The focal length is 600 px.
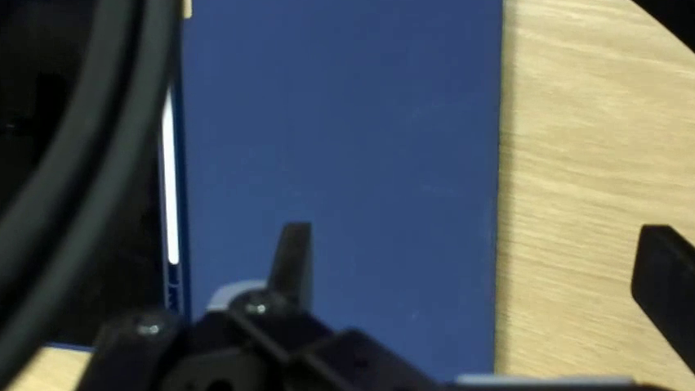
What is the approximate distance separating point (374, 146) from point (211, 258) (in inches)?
5.22

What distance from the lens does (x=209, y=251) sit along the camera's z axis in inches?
15.55

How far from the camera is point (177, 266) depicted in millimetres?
400

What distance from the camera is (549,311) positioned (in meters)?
0.344

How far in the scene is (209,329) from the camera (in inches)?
4.58

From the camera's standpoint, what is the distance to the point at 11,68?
1.371ft

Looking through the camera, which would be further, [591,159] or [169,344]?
[591,159]

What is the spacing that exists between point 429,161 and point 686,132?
136 millimetres

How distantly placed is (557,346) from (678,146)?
0.129 metres

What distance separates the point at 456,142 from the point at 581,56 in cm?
8.1

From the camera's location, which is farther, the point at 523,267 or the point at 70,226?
the point at 523,267

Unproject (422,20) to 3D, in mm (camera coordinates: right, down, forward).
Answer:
(42, -98, 334)

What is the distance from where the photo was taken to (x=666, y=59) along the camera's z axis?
0.311 meters

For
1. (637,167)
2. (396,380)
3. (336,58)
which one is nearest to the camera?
(396,380)

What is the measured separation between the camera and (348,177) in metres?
0.360

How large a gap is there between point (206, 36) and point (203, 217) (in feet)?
0.380

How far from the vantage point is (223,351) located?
0.367 ft

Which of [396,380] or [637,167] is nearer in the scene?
[396,380]

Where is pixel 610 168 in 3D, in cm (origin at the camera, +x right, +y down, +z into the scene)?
(14.4, -1.5, 32.5)

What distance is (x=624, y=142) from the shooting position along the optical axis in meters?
0.321

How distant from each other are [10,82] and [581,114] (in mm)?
376

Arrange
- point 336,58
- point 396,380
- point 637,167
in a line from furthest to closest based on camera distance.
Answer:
point 336,58, point 637,167, point 396,380

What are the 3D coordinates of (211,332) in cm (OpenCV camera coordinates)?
(-2.6, 2.6, 11.5)
